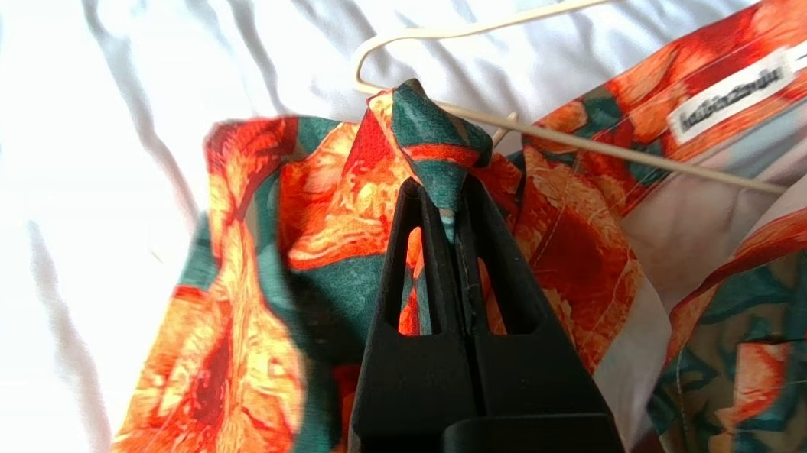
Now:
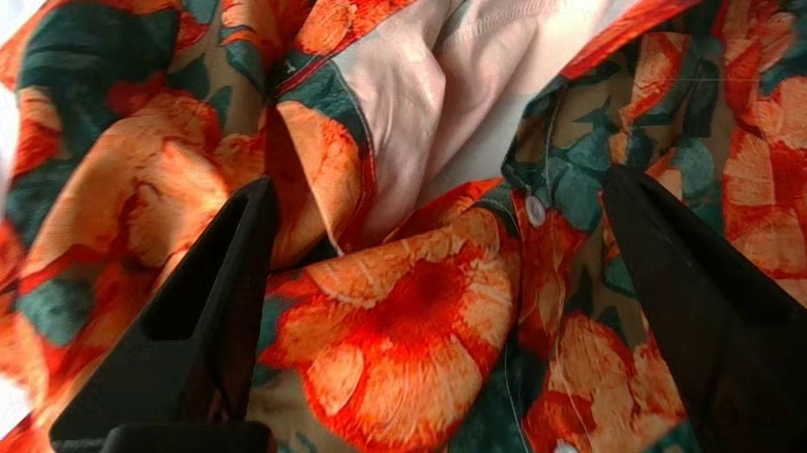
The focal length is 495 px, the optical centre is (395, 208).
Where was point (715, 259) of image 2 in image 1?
on the gripper
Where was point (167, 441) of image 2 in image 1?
on the gripper
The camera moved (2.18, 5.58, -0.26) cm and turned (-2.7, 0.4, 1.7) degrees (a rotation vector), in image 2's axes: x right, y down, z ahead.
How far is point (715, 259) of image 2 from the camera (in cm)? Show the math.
Match in image 1: it moves with the camera, so can't triangulate
Estimated depth: about 9.5 cm
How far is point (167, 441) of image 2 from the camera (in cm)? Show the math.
Match in image 1: it moves with the camera, so can't triangulate
Estimated depth: about 6.2 cm
